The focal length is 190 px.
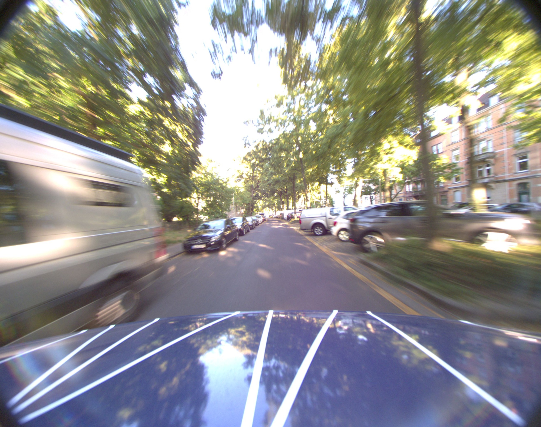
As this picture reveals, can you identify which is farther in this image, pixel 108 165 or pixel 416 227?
pixel 416 227

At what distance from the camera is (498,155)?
2883cm

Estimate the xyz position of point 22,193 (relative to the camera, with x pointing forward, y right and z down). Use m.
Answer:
(1.81, -2.38, -0.21)

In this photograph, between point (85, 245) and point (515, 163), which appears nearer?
point (85, 245)

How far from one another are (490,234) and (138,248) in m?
8.05

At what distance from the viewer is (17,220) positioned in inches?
67.6

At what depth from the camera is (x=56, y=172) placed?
7.22 ft

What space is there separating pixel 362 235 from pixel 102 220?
6.40 m

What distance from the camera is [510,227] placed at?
184 inches

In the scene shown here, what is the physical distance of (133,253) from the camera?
302 centimetres

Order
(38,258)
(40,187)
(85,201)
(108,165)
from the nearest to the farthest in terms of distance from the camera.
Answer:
(38,258), (40,187), (85,201), (108,165)

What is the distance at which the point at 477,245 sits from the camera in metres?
4.83

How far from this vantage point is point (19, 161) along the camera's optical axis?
187 cm

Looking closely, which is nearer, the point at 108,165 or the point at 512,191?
the point at 108,165

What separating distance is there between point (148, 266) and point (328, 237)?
9998mm

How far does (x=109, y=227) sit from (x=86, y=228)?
333mm

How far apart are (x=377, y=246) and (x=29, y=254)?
23.4 ft

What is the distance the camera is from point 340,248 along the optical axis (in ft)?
26.8

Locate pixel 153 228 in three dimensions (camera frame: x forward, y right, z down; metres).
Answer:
(3.66, -2.28, 0.25)

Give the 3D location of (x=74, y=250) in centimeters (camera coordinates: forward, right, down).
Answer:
(218, -227, 40)

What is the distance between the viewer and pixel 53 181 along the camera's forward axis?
2.11m

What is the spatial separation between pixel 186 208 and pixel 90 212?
16.0 metres

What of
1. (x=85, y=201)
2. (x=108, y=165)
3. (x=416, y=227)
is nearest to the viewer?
(x=85, y=201)
